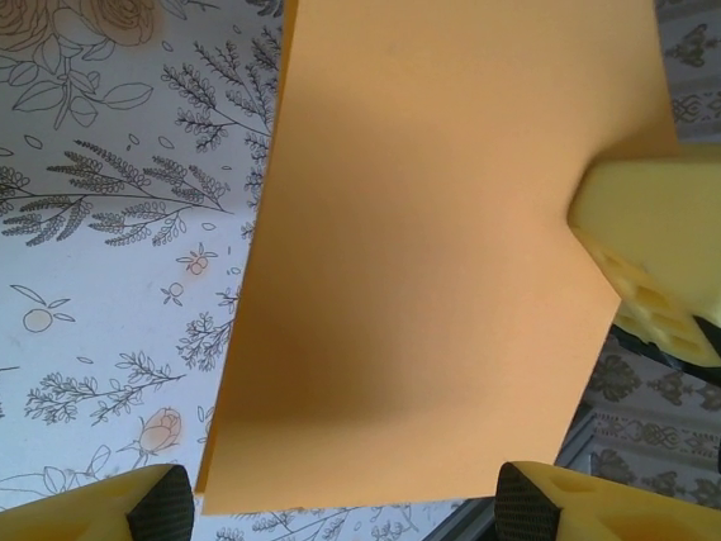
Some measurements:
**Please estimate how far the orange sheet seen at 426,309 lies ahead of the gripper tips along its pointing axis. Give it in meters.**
0.021

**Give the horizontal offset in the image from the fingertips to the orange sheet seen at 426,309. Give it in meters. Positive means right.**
0.017

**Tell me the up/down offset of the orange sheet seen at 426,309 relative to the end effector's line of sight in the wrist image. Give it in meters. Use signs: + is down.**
-0.027

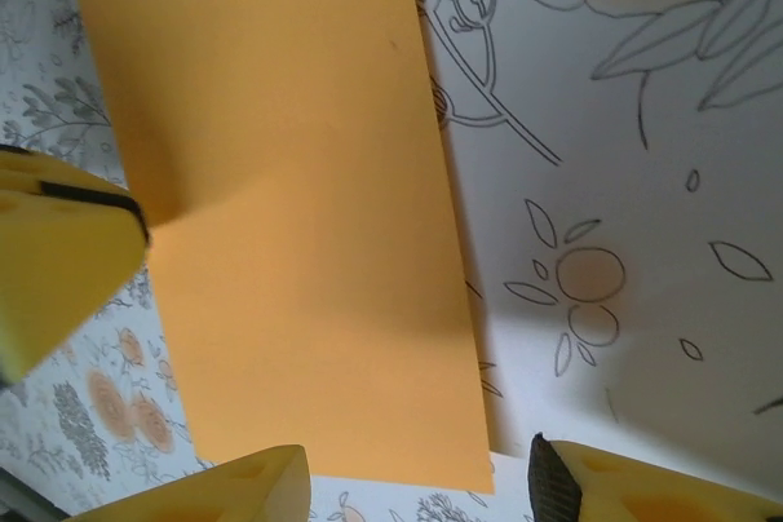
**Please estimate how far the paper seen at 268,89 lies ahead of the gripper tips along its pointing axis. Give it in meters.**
0.061

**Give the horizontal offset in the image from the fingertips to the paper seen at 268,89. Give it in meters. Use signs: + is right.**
-0.037

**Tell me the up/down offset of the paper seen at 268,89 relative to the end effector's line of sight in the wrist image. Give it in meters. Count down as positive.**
-0.061

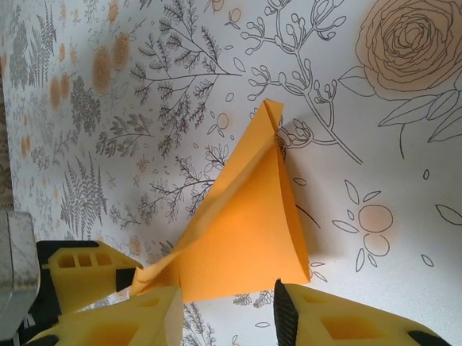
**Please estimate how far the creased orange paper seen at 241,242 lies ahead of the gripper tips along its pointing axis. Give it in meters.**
0.063

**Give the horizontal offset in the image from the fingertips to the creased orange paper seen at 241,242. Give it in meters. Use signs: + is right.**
0.007

